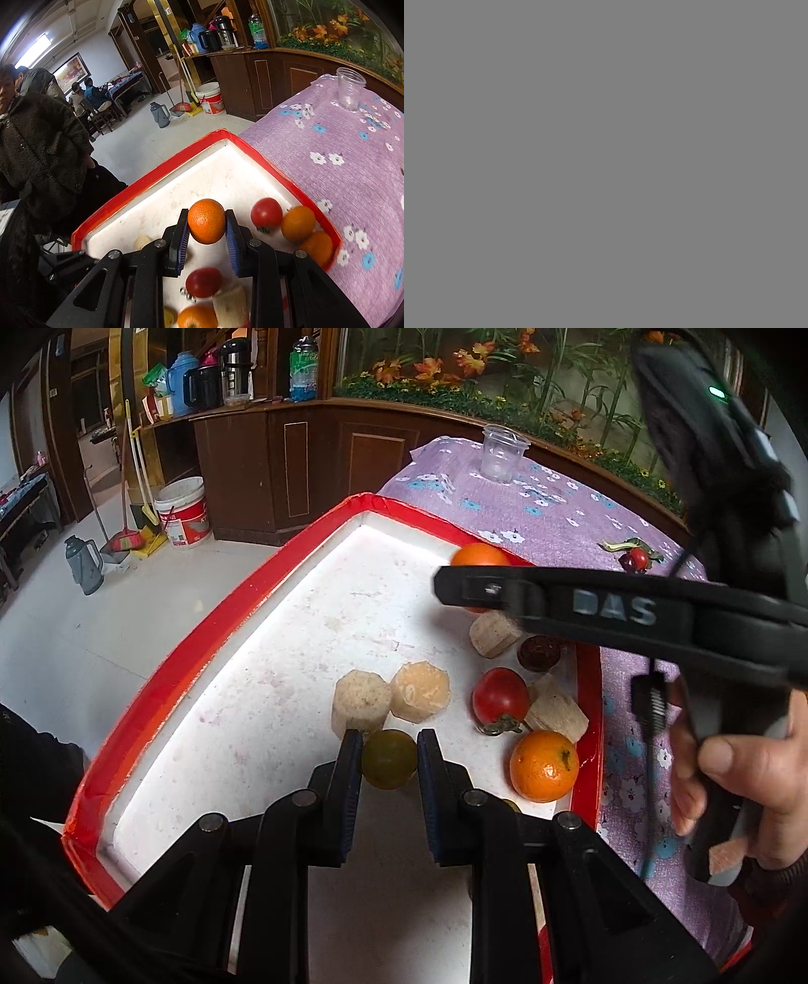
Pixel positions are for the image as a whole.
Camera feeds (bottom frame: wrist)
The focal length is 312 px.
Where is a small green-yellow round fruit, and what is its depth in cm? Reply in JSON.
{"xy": [388, 762], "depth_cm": 11.3}
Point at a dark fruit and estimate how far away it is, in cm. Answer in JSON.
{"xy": [539, 654], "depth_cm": 17.6}
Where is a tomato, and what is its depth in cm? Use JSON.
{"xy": [500, 697], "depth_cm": 13.8}
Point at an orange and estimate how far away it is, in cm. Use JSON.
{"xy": [477, 554], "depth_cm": 13.8}
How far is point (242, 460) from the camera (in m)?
1.07
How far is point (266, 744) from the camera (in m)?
0.13
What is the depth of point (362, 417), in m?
0.99
